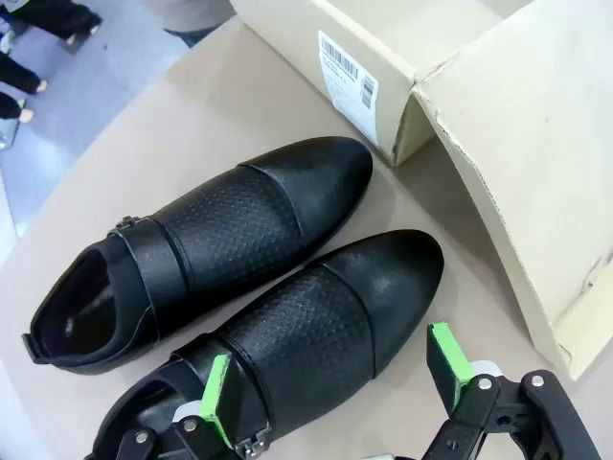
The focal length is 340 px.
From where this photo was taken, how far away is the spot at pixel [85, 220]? 28.2 centimeters
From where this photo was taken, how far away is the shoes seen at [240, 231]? 20.3 centimeters
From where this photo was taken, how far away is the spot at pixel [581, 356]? 18.4 centimeters
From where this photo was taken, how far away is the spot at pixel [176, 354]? 17.9 centimeters
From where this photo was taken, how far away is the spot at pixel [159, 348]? 25.7 centimeters
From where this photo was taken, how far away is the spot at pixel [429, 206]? 24.3 centimeters
